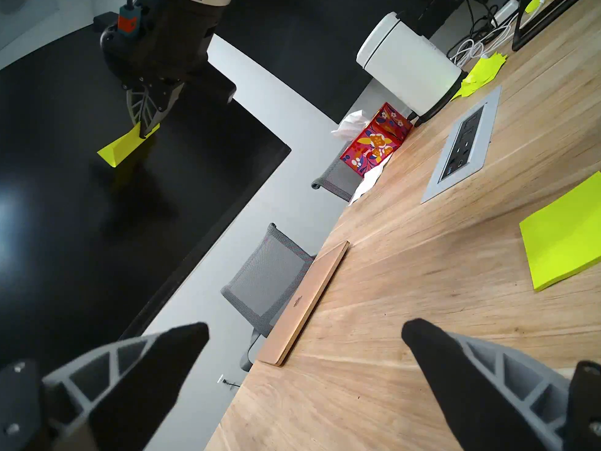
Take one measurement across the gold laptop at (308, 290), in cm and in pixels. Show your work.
True span ≈ 30.7 cm
Edge pixels: (267, 362), (333, 247)
Span in the image = √((333 - 267)² + (362 - 247)²) = 133 px
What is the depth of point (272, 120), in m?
2.56
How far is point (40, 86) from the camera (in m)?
0.29
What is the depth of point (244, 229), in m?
2.53
